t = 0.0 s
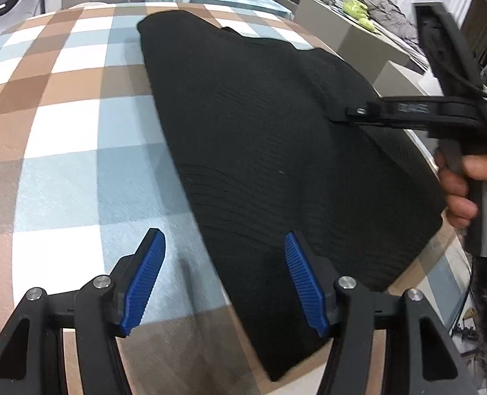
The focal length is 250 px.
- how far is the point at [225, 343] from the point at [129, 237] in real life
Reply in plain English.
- The Euclidean distance from the point at [129, 237] to the point at [225, 343] measures 9.3 cm.
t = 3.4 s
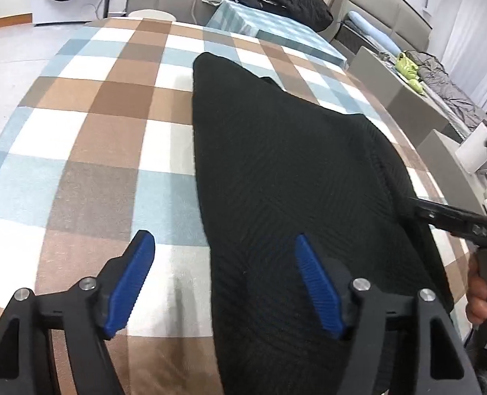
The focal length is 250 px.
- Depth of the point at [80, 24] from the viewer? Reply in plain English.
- From where the picture was taken, the point at [80, 24] is about 123.8 cm away.
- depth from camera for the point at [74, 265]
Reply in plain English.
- The photo places the point at [74, 265] at a depth of 13.8 cm.
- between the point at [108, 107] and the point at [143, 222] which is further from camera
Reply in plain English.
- Checking the point at [108, 107] against the point at [143, 222], the farther from the camera turns out to be the point at [108, 107].
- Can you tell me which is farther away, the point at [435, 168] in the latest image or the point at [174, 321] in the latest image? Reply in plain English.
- Between the point at [435, 168] in the latest image and the point at [174, 321] in the latest image, the one lying at greater depth is the point at [435, 168] in the latest image.
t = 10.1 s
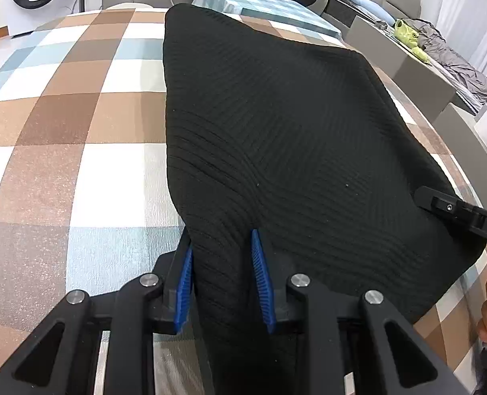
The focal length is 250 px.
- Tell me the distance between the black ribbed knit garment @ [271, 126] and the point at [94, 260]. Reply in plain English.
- Between the black ribbed knit garment @ [271, 126] and the point at [94, 260], the distance is 15.0 cm.
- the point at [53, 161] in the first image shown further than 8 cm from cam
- yep
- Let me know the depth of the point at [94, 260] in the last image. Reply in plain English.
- In camera coordinates, the point at [94, 260] in the last image has a depth of 12.0 cm.
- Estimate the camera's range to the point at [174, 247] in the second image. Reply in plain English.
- The point at [174, 247] in the second image appears at a camera distance of 17.8 cm.
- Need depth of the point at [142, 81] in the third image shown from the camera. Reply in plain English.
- The range from the camera to the point at [142, 81] in the third image shown is 21.4 cm.
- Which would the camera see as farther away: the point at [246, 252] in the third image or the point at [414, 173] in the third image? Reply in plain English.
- Between the point at [246, 252] in the third image and the point at [414, 173] in the third image, the object deeper in the scene is the point at [414, 173] in the third image.
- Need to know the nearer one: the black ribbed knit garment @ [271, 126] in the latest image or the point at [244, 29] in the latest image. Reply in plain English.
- Between the black ribbed knit garment @ [271, 126] in the latest image and the point at [244, 29] in the latest image, the one more in the foreground is the black ribbed knit garment @ [271, 126] in the latest image.
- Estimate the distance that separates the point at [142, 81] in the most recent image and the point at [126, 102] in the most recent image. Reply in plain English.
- The distance from the point at [142, 81] in the most recent image to the point at [126, 102] in the most recent image is 3.8 cm.
